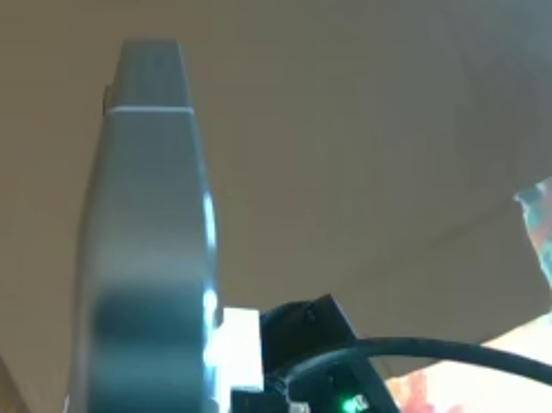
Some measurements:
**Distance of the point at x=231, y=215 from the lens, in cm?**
85.6 cm.

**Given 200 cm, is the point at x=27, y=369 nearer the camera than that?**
Yep.

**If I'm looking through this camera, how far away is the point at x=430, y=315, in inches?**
35.4 in.

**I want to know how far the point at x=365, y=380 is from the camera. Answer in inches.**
11.2 in.

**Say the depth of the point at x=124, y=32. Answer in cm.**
80.8 cm.

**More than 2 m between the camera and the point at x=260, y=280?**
Nope.

